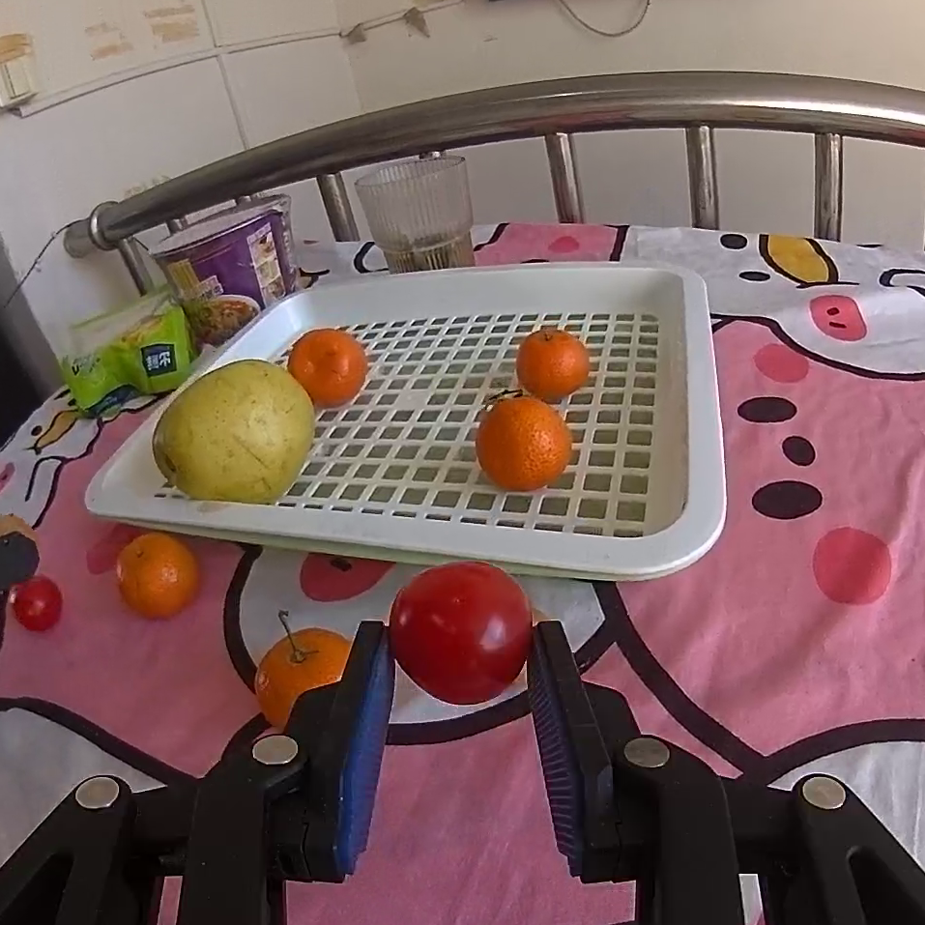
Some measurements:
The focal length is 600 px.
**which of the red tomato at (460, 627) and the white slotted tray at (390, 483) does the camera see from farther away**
the white slotted tray

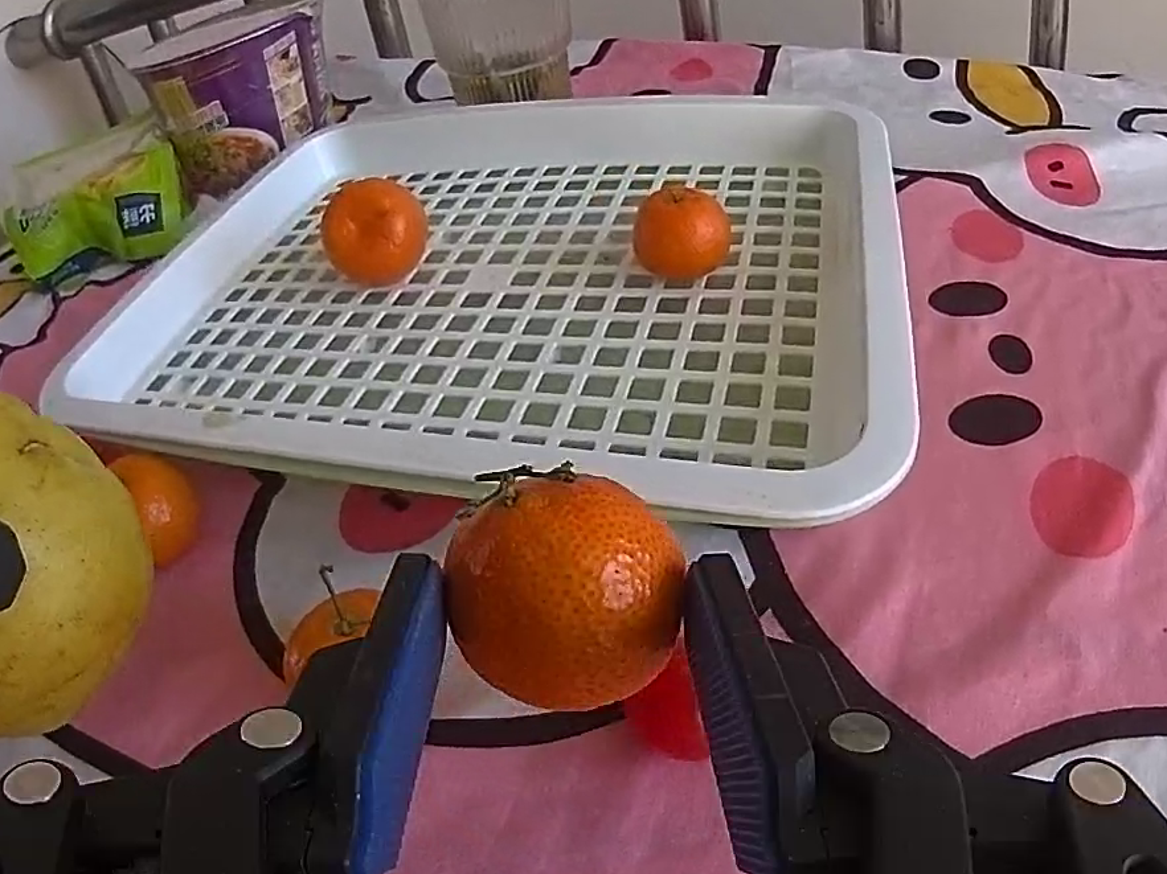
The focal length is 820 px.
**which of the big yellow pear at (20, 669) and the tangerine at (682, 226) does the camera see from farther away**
the tangerine

